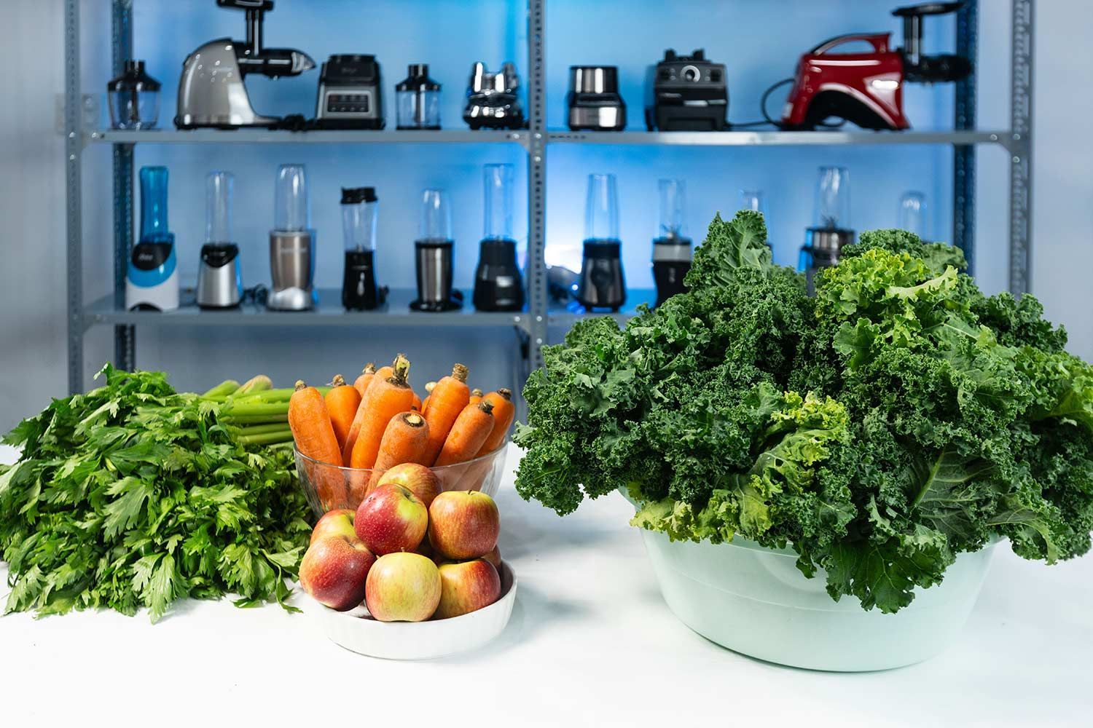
[request] I'd like the distance from the camera to the mint green plastic bowl at [802, 608]. Give it in m.
[reply] 1.60 m
[request] How far is the glass bowl at [358, 480] from me, looking through this camera? Give it in m.
[reply] 1.84 m
[request] How much farther into the scene does the small black blender at [498, 247] lie than the white bowl of apples at [411, 570]? Give it in m.
[reply] 2.27 m
